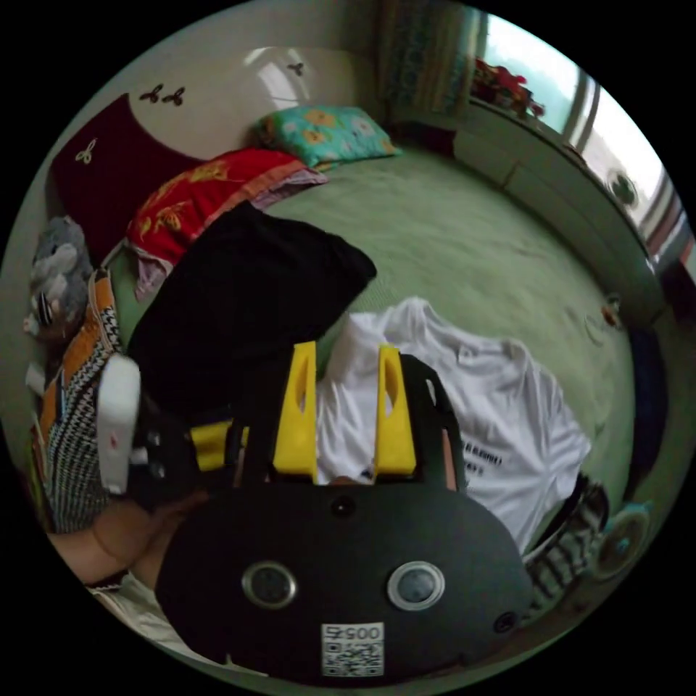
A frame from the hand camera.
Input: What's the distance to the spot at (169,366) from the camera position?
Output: 253 millimetres
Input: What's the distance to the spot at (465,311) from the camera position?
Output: 377 millimetres
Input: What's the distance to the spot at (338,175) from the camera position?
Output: 606 millimetres
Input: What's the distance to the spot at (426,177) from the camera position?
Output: 654 millimetres
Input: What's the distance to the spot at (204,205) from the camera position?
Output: 405 millimetres
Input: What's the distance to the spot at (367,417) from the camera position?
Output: 301 millimetres
